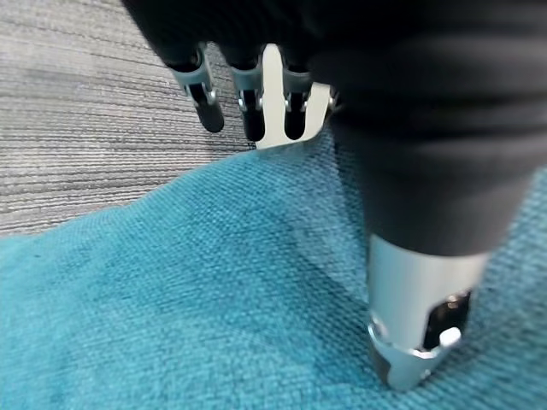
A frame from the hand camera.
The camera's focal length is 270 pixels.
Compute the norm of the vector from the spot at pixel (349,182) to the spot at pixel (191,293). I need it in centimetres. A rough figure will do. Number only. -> 7
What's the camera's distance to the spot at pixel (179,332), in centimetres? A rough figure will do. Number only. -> 9
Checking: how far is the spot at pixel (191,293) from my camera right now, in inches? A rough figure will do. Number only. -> 4
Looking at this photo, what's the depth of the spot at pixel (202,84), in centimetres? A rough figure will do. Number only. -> 13
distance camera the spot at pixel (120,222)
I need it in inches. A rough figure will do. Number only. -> 5
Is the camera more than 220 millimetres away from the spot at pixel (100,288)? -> No.
